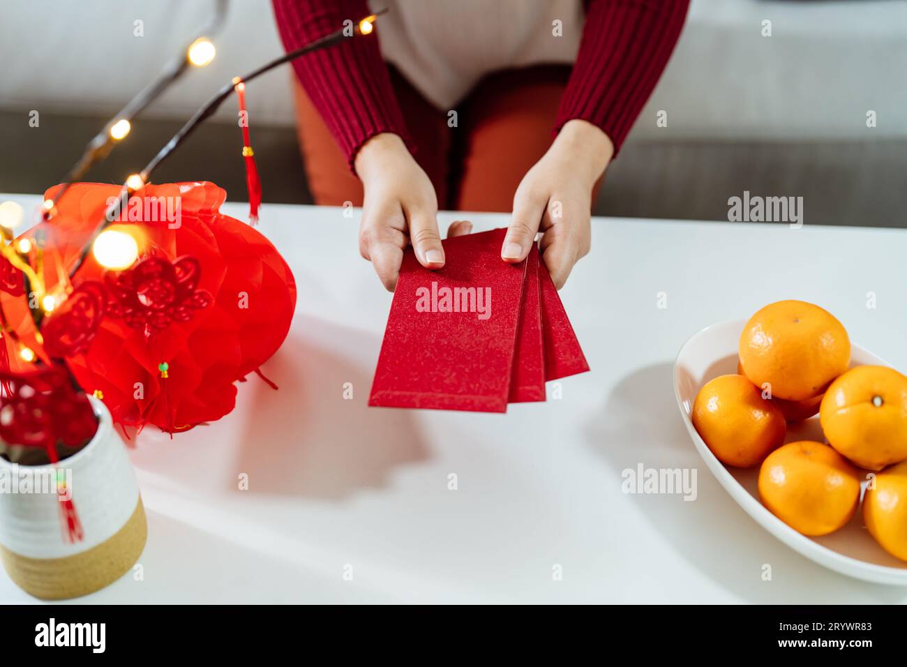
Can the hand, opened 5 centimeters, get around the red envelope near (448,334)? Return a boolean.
False
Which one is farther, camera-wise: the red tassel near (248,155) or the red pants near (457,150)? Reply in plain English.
Checking the red tassel near (248,155) against the red pants near (457,150), the farther from the camera turns out to be the red pants.
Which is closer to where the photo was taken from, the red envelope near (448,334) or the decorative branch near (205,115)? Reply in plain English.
Of the two, the red envelope near (448,334) and the decorative branch near (205,115), the one nearest the camera is the decorative branch.
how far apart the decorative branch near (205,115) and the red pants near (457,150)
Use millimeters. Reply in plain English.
The red pants near (457,150) lies at a distance from the decorative branch near (205,115) of about 645 millimeters.
